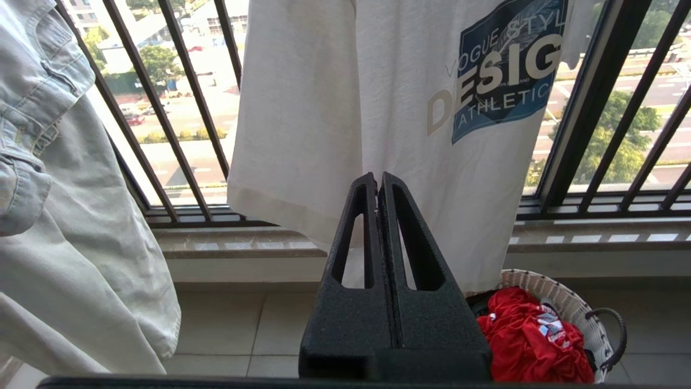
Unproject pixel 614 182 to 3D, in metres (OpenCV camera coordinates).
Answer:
(0.838, -0.056, 1.109)

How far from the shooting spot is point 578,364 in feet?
2.418

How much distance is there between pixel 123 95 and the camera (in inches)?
40.65

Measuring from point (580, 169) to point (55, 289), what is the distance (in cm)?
125.6

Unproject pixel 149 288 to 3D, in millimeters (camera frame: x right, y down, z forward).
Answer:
(-381, 168, 665)

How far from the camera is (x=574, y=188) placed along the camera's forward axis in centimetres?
109.6

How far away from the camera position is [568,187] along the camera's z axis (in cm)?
106.4

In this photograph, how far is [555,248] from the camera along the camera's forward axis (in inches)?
43.69

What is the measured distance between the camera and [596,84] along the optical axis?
2.848 ft

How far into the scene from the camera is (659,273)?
1169 millimetres

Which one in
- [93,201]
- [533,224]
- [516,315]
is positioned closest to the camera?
[93,201]

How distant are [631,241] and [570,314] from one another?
1.383 ft

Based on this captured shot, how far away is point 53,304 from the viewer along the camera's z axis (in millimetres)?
462

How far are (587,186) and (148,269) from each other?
1.209 metres

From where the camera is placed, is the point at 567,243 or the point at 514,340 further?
the point at 567,243

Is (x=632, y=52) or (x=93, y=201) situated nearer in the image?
(x=93, y=201)

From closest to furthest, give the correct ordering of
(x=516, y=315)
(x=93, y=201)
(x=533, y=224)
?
(x=93, y=201) < (x=516, y=315) < (x=533, y=224)

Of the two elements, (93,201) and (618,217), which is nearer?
(93,201)

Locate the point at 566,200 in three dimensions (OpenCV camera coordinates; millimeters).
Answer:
(691, 1, 1116)

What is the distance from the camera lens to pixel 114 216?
60.3 cm

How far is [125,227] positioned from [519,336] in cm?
83.3

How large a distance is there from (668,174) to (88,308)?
1.490 m

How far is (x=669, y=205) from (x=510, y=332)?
75.7cm
